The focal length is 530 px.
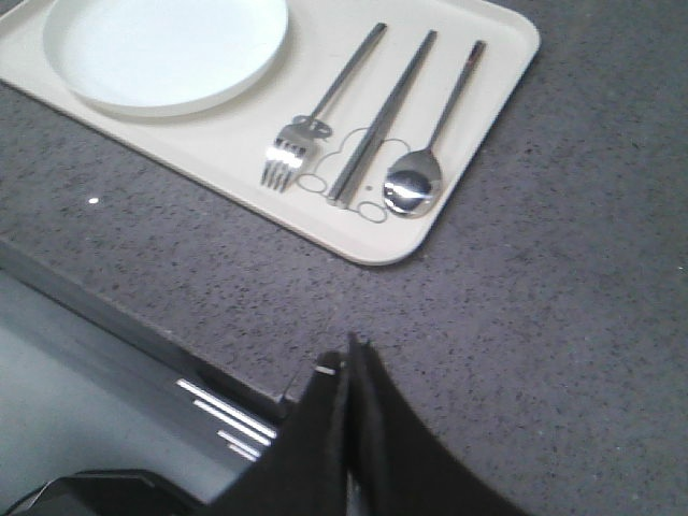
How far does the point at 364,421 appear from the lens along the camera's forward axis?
0.275 feet

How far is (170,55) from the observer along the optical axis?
0.414 meters

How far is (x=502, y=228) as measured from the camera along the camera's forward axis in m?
0.343

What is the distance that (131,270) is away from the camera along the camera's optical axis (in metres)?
0.321

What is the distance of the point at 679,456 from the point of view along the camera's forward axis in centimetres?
27.4

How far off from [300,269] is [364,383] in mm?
231

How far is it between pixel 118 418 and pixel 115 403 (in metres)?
0.033

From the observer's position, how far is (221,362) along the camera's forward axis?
0.294 meters

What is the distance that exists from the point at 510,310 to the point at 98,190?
27.2 centimetres

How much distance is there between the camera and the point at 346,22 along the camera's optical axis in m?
0.441

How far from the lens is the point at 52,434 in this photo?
1083 millimetres

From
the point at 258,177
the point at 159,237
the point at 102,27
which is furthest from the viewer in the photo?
the point at 102,27

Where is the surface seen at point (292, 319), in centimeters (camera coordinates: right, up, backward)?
(-2.8, -4.3, -30.7)

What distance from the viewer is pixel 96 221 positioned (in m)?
0.338

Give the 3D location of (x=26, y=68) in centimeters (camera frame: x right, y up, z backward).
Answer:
(-23.9, 13.5, -40.5)

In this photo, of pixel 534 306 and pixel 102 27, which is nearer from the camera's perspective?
pixel 534 306

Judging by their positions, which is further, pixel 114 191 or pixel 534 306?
pixel 114 191

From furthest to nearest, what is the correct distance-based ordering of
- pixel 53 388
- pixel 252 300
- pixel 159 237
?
1. pixel 53 388
2. pixel 159 237
3. pixel 252 300

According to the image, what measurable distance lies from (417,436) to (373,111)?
1.113 ft

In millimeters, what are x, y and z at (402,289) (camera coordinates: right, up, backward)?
(37, -27, -319)

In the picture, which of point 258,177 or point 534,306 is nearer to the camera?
point 534,306

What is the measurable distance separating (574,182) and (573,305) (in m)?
0.095

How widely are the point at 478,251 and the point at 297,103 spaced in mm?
173
